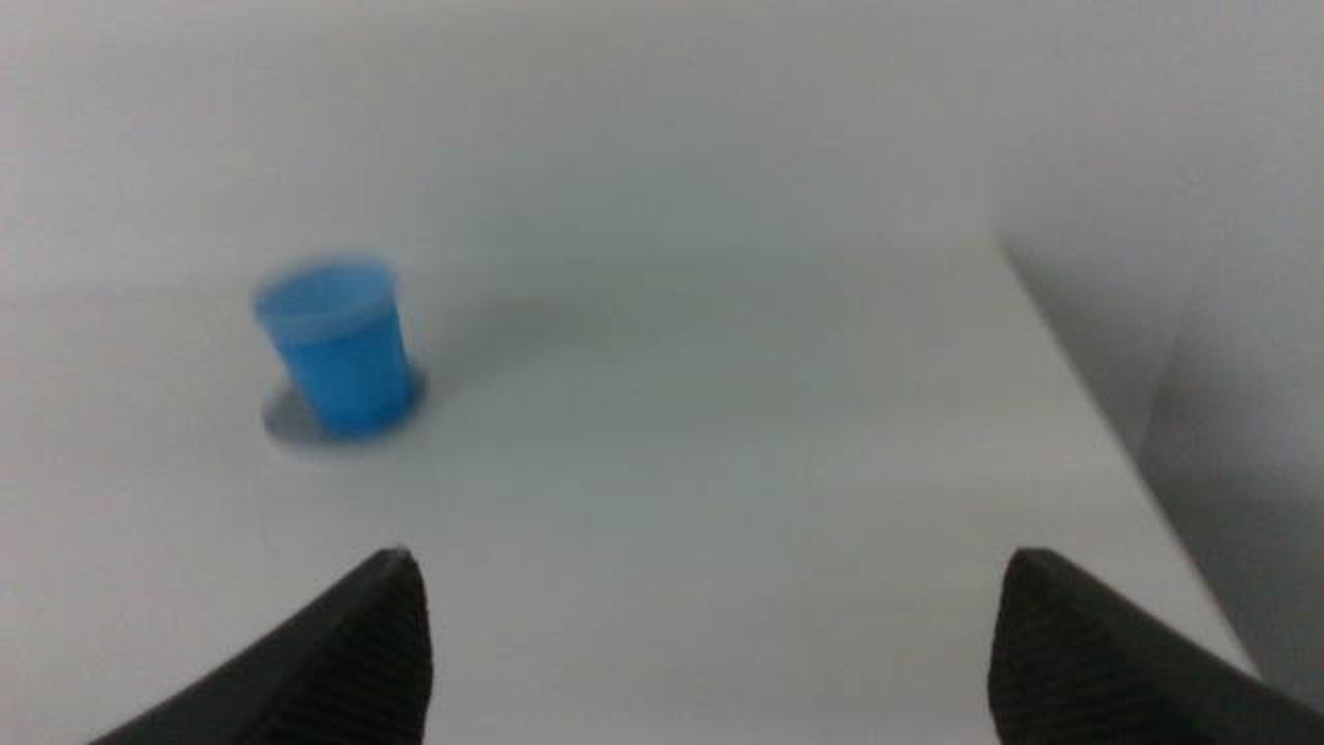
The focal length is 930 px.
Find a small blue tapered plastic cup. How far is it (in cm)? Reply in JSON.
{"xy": [323, 309], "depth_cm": 49.3}
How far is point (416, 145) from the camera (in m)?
0.594
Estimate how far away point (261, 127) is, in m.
0.585
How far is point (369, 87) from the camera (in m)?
0.572
